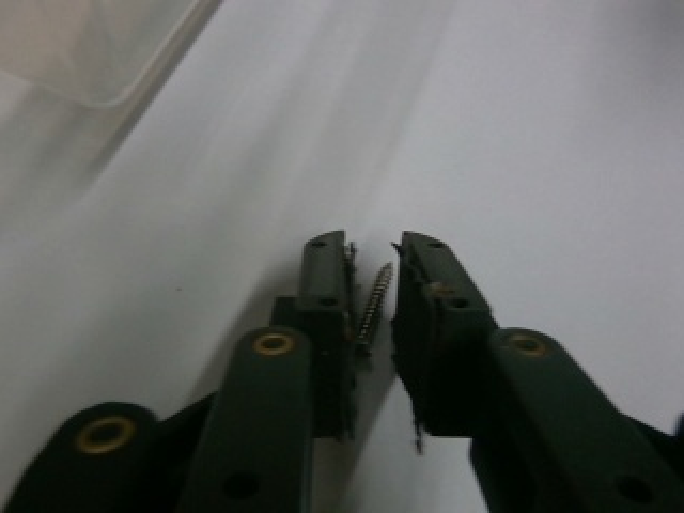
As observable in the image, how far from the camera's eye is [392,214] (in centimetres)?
12.5

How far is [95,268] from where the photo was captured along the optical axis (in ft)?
0.344

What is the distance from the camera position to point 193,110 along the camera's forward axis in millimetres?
125

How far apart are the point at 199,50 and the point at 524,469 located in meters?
0.131

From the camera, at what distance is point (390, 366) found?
11.0 cm

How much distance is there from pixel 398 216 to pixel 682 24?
0.147 meters

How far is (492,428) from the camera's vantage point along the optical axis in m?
0.069

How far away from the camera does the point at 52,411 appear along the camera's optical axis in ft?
0.304

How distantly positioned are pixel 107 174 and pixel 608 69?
16.4 cm

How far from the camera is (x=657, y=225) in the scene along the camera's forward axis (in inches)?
5.55

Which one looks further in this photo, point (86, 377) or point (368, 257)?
point (368, 257)

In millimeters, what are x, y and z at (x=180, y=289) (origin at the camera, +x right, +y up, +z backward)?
(-38, -8, -107)

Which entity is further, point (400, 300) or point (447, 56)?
point (447, 56)

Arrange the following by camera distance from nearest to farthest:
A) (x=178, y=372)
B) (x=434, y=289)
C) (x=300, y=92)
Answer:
1. (x=434, y=289)
2. (x=178, y=372)
3. (x=300, y=92)

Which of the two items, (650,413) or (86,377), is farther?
(650,413)

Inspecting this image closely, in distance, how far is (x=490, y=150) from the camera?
14.0 cm

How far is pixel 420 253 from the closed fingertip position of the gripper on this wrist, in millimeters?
27

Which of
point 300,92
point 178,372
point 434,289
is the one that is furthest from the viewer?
point 300,92

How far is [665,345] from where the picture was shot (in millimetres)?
127

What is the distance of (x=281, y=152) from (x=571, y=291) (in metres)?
0.087

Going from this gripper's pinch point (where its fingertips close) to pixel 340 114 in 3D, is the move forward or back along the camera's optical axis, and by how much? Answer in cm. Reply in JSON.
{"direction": "forward", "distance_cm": 2.0}

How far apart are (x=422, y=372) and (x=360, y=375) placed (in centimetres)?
3.3

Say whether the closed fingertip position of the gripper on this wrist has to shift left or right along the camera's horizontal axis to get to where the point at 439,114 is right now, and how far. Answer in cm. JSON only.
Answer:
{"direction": "right", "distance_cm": 2.3}

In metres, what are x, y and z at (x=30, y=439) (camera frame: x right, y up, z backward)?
(-0.062, -0.037, -0.090)

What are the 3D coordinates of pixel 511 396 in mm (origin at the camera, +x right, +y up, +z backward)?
(22, -18, -61)

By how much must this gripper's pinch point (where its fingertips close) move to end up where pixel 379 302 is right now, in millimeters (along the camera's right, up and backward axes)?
(3, -4, 1)

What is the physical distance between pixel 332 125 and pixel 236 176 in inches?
1.26
